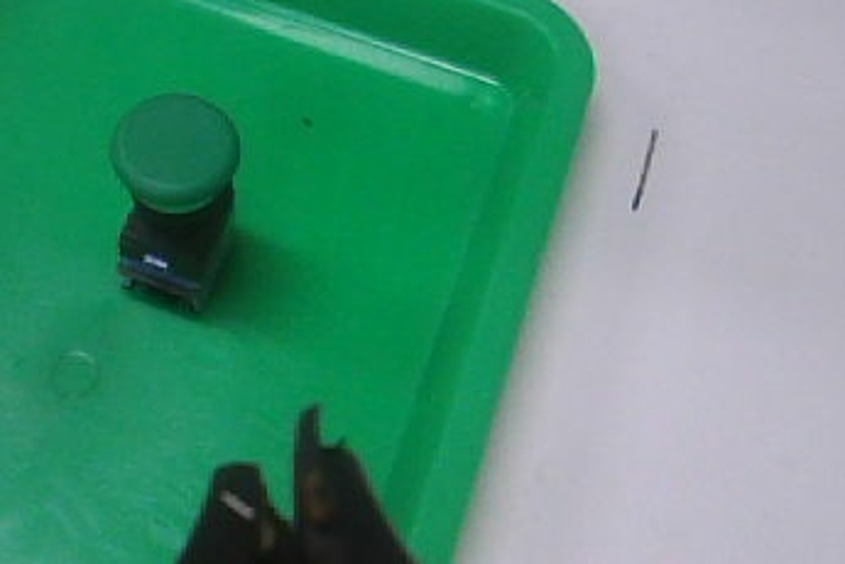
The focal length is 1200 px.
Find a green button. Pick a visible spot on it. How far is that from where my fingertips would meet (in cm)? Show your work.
Where the fingertips would meet: at (297, 555), depth ≈ 11.7 cm
Green button: at (172, 143), depth ≈ 35.0 cm
Forward = object depth − fingertip depth = 35.0 − 11.7 = 23.3 cm
Right of the fingertips ≈ -3.0 cm
Down from the fingertips ≈ -5.5 cm
Total distance = √(forward² + right² + down²) = √(23.3² + (-3.0)² + (-5.5)²) = 24.1 cm
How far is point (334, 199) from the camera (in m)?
0.432
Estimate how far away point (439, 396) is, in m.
0.378
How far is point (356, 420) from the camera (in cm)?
39.0
